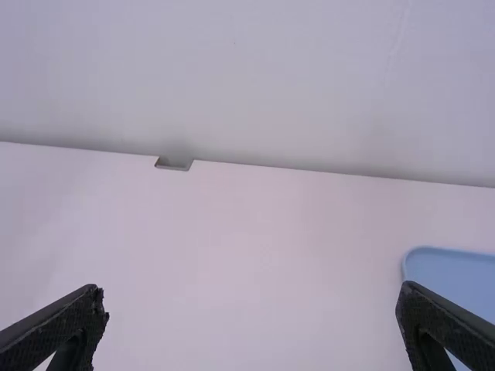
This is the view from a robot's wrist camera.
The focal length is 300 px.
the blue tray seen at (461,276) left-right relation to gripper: right
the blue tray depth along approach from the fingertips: 212 mm
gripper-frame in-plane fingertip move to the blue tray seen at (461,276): right 256 mm, then down 181 mm
